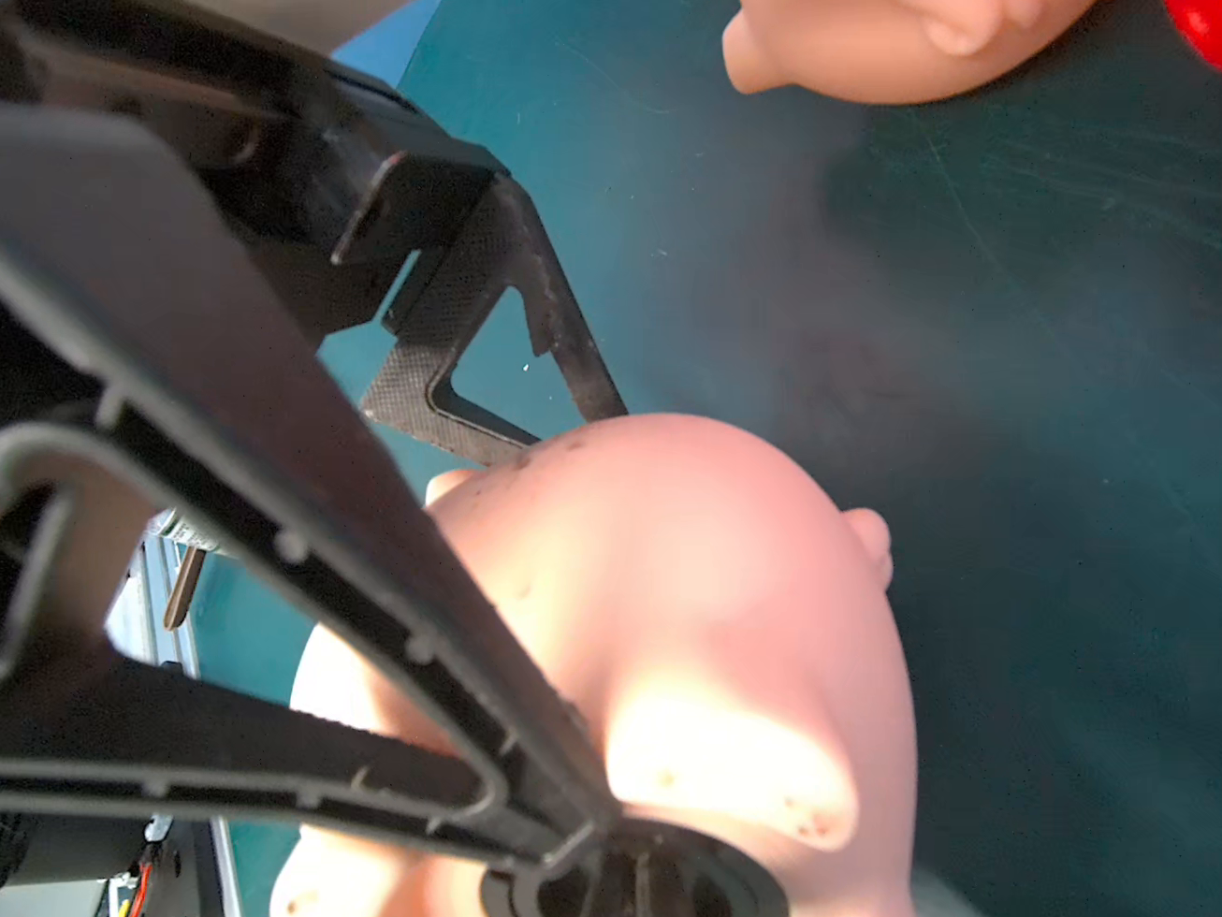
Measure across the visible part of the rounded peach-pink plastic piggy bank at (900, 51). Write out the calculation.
Actual size ≈ 8.6 cm
Edges: (723, 51), (1037, 51)
Size in pixels = 1037 - 723 = 314 px
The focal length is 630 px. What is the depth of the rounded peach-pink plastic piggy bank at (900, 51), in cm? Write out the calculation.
Depth = focal length · actual size / size in pixels = 630 · 8.6 / 314 = 17.3 cm
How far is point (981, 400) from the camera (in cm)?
15.4
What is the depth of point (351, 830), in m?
0.077
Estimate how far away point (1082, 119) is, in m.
0.158
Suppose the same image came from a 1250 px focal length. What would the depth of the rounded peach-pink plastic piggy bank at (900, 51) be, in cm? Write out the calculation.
Depth = focal length · actual size / size in pixels = 1250 · 8.6 / 314 = 34.2 cm
